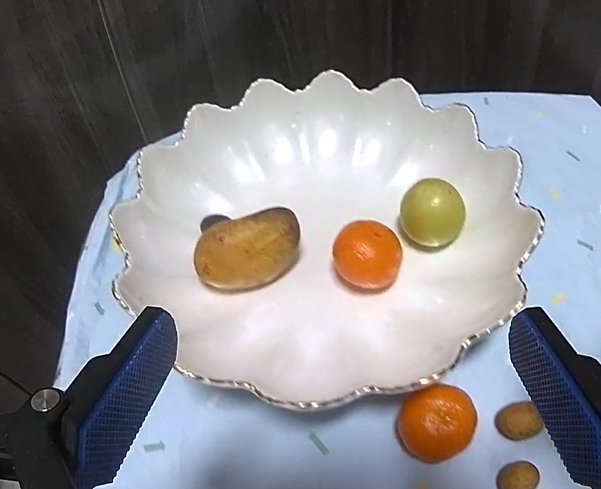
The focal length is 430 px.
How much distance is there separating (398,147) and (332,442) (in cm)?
24.0

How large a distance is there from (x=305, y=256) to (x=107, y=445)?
0.246 m

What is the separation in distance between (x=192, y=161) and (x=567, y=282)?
0.309 metres

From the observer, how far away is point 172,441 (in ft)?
0.796

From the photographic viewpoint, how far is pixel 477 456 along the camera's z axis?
217 mm

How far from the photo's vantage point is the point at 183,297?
284mm

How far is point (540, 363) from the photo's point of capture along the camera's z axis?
87mm

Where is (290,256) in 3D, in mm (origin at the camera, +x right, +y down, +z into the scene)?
(-7, 8, 292)

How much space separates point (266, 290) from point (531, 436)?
0.199m

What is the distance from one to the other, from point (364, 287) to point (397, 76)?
55.5 cm

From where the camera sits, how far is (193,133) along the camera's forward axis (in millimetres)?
336

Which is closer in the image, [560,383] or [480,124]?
[560,383]

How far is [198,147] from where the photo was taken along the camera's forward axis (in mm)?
338

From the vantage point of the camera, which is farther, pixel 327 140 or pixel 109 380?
pixel 327 140

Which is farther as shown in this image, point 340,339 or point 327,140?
point 327,140

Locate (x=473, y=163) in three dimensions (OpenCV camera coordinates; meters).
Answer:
(0.131, -0.060, 0.303)

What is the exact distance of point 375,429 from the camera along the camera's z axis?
0.783 feet

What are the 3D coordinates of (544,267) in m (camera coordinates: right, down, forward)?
(0.184, 0.022, 0.289)

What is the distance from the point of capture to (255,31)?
1.642ft

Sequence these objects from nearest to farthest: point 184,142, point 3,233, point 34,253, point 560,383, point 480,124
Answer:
point 560,383 → point 184,142 → point 480,124 → point 3,233 → point 34,253

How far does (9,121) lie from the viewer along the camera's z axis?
1.217ft

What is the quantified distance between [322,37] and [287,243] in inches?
16.49

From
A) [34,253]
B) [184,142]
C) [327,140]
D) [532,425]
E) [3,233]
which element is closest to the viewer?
[532,425]
